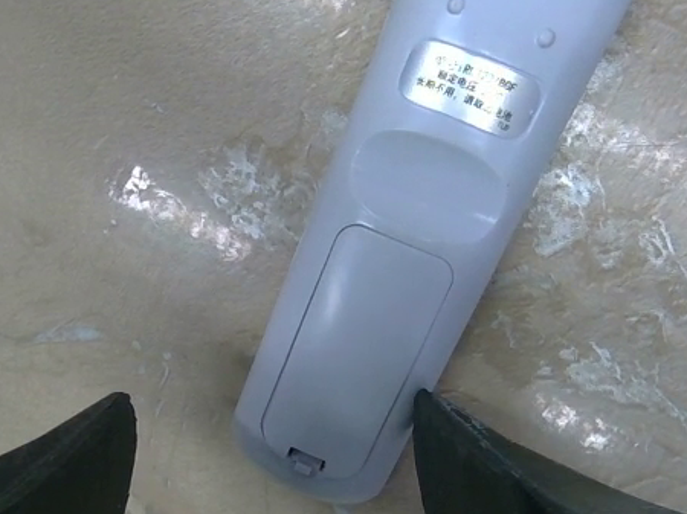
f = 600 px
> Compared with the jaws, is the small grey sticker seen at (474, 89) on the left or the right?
right
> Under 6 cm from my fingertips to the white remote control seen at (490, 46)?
no
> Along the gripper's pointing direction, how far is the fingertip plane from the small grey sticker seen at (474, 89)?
3.3 cm
